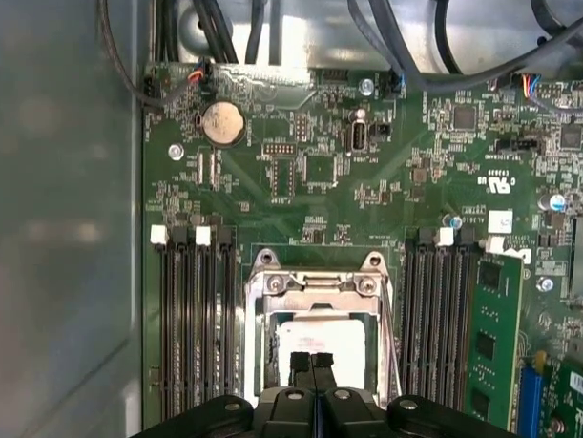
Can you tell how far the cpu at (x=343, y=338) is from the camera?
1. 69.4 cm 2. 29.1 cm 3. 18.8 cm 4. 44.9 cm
3. 18.8 cm
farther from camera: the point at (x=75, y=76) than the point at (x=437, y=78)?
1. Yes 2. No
2. No
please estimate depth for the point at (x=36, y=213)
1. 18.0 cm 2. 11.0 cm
2. 11.0 cm
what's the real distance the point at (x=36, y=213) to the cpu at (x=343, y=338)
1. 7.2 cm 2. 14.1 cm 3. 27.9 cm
2. 14.1 cm
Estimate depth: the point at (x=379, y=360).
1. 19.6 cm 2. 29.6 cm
1. 19.6 cm
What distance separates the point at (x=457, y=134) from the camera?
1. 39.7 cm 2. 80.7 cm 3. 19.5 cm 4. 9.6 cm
3. 19.5 cm
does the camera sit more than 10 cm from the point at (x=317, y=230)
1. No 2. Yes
2. Yes
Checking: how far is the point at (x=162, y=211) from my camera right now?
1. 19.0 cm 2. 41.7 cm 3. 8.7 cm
1. 19.0 cm
